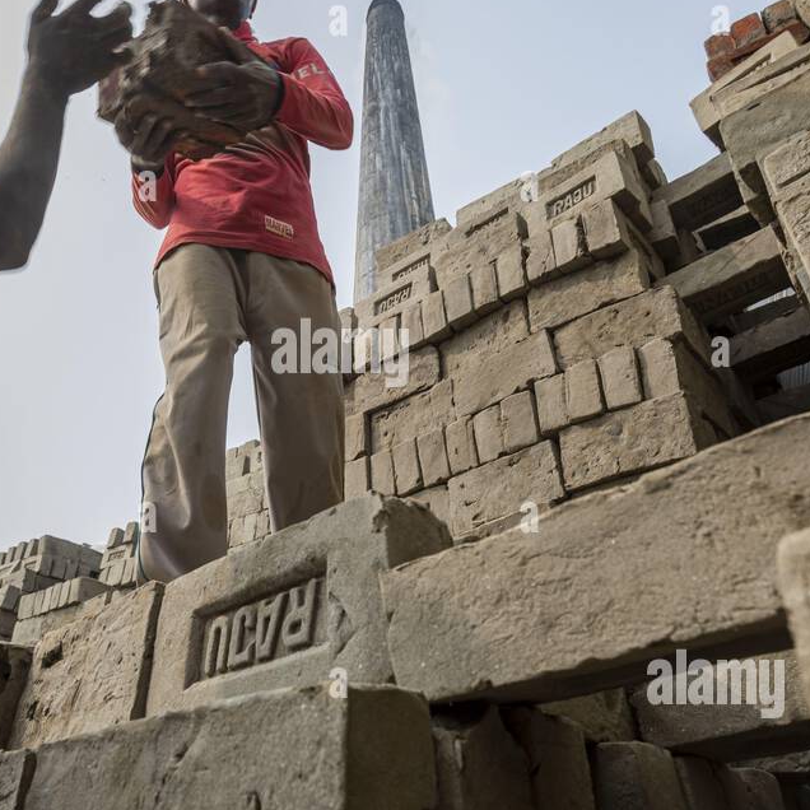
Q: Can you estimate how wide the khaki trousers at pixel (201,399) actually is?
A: Probably around 0.48m.
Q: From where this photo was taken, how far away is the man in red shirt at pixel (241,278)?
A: The man in red shirt at pixel (241,278) sits about 2.75m away.
